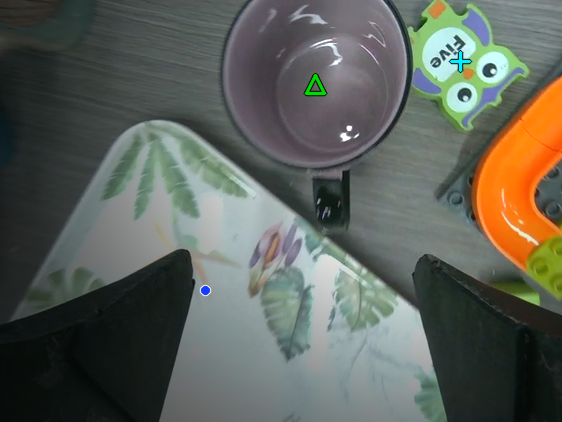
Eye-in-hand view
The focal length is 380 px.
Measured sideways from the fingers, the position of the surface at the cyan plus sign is 4 inches right.
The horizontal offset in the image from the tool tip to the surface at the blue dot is 3 inches left.
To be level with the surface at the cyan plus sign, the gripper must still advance 5 inches.
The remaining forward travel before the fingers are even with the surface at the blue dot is 2 inches.
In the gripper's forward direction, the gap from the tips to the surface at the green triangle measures 6 inches.
